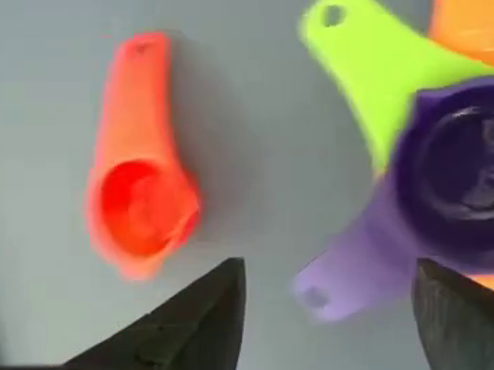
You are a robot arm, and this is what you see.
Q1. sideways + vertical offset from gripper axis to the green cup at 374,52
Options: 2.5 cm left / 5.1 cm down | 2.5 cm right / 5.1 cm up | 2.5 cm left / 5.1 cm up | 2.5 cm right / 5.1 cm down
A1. 2.5 cm right / 5.1 cm up

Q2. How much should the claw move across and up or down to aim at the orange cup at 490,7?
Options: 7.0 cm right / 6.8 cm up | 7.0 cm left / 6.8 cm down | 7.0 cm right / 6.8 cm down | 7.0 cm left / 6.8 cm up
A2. 7.0 cm right / 6.8 cm up

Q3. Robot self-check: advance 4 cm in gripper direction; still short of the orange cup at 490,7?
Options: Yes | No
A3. Yes

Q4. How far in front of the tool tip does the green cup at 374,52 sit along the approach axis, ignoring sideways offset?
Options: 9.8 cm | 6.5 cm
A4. 9.8 cm

